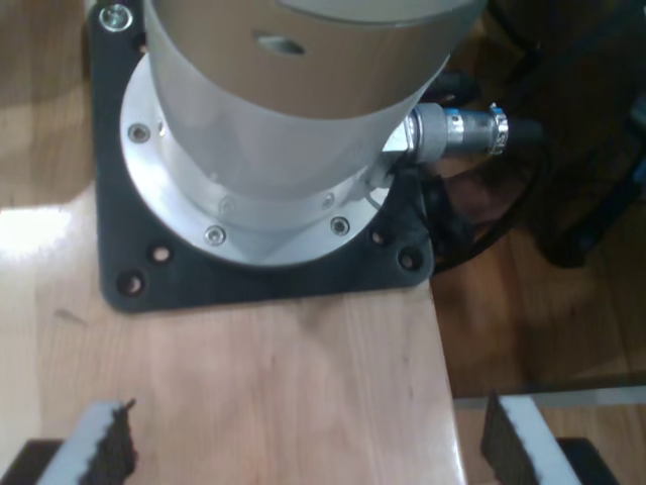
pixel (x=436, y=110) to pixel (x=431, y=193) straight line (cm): 5
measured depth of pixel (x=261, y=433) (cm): 25
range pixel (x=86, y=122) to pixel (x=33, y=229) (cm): 5
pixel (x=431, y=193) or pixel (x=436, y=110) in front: pixel (x=436, y=110)
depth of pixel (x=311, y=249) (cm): 26
